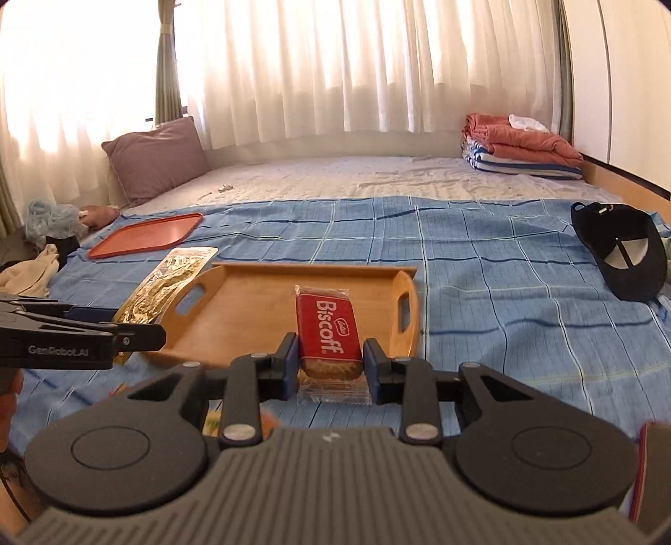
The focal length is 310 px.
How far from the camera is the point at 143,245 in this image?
767 millimetres

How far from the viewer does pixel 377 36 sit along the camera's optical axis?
1.277m

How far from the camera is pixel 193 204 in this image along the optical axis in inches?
43.73

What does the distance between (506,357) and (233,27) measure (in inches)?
77.79

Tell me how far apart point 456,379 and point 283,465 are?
60 millimetres

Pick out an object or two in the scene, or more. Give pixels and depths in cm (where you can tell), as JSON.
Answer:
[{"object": "gold pouch", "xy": [168, 281], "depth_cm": 22.7}, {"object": "red Biscoff biscuit pack", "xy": [329, 335], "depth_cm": 14.3}, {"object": "red tray lid", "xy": [146, 235], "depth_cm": 83.5}, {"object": "black cap", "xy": [624, 255]}, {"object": "pillow", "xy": [156, 160], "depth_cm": 136.3}]

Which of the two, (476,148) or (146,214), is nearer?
(146,214)

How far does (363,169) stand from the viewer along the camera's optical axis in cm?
133.5

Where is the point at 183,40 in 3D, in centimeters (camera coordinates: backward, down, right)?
(-141.4, -143.8, -94.0)

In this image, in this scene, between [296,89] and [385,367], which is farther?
[296,89]

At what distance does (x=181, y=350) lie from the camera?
389 mm

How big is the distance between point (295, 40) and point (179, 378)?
1.813 m

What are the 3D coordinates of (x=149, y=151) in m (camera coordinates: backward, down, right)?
(-1.318, -0.595, -0.932)

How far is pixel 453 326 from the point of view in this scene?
40.3 centimetres

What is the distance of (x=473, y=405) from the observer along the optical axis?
2.67 inches

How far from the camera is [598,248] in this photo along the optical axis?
1.599 ft

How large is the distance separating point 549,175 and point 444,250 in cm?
96.2

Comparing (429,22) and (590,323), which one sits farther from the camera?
(429,22)
